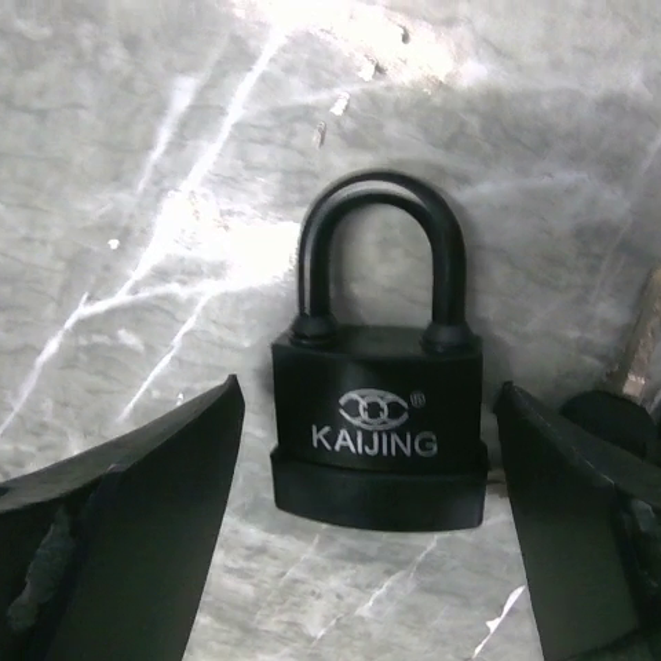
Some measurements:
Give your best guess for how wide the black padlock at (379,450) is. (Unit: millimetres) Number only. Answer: 51
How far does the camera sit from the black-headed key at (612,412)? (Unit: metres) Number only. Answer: 0.142
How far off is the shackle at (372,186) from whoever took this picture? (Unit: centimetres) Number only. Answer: 12.8
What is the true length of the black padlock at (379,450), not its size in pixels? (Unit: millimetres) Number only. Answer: 89
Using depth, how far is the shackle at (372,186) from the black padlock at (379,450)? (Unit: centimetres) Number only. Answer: 6.4
